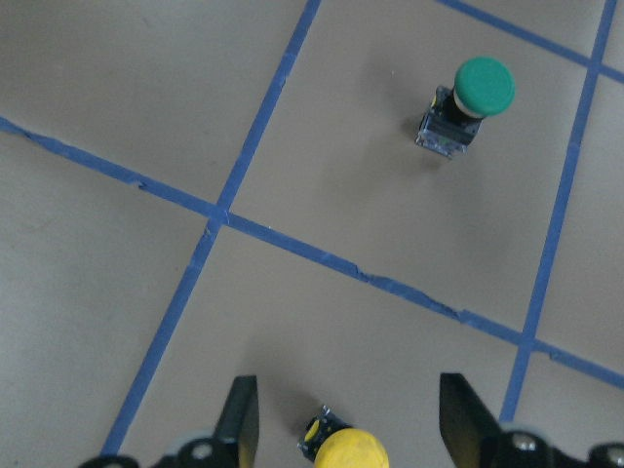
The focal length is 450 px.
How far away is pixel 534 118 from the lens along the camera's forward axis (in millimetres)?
363

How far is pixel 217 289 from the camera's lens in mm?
311

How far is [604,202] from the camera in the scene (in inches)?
13.99

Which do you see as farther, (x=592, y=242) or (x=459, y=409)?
(x=592, y=242)

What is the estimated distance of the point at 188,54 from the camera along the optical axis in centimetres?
34.3

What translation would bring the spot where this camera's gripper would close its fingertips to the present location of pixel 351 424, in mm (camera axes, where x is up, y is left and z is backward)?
(-69, -13, -142)

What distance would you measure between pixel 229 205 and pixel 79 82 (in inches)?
5.63

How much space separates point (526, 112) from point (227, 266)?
26.4 cm

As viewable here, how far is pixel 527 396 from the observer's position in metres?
0.319

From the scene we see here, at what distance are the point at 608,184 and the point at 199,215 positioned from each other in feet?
1.045

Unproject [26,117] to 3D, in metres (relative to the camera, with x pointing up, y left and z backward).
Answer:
(0.083, 0.204, -0.321)

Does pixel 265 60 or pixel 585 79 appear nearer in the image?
pixel 265 60

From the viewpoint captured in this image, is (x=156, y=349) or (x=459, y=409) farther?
(x=156, y=349)

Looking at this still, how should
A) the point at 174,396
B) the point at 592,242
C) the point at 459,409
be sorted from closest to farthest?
the point at 459,409 → the point at 174,396 → the point at 592,242

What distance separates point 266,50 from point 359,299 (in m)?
0.203

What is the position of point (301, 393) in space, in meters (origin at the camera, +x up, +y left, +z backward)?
(-0.107, 0.008, -0.303)

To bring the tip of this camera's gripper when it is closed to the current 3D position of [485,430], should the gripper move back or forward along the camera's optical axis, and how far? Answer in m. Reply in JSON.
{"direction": "back", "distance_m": 0.044}

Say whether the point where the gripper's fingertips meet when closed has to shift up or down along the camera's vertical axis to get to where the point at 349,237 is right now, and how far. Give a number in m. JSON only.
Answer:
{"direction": "up", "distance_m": 0.055}

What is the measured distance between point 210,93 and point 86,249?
14.2cm

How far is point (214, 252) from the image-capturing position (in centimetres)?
31.6

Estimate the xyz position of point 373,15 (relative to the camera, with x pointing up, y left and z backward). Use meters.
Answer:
(0.177, -0.048, -0.367)

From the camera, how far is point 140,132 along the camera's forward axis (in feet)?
1.074

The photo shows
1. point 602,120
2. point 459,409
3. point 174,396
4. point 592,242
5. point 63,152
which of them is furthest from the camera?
point 602,120

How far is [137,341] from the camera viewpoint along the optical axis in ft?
0.982

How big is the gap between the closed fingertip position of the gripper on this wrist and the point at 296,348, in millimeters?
151

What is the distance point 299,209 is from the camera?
12.92 inches

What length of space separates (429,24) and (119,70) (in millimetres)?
246
